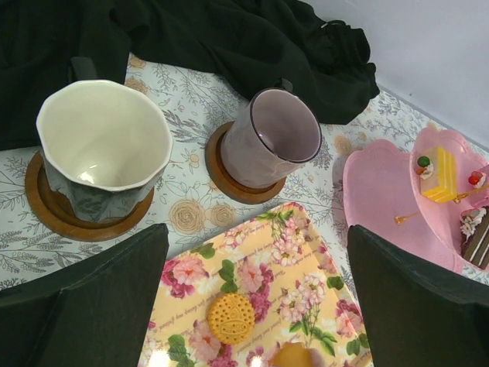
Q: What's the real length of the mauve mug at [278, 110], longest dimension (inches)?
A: 4.6 inches
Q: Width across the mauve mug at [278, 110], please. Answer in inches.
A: 3.2 inches
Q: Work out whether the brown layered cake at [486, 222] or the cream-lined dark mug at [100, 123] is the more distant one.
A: The brown layered cake
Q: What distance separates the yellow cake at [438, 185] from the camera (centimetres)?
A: 39.5 centimetres
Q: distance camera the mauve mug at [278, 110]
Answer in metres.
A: 0.380 metres
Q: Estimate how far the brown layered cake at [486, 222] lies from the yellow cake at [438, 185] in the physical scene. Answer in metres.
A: 0.070 metres
